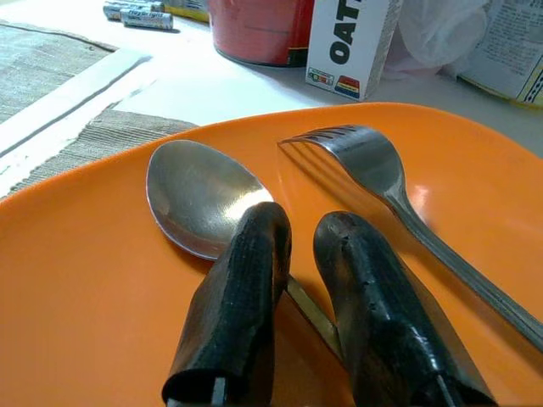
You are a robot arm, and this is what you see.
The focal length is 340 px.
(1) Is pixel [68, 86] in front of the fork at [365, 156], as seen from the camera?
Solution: No.
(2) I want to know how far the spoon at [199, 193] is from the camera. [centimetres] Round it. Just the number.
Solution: 13
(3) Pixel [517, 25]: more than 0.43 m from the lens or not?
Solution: No.
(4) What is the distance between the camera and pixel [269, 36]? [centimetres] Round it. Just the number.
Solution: 24
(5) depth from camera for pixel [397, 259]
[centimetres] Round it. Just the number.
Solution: 7
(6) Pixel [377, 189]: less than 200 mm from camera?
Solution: Yes.
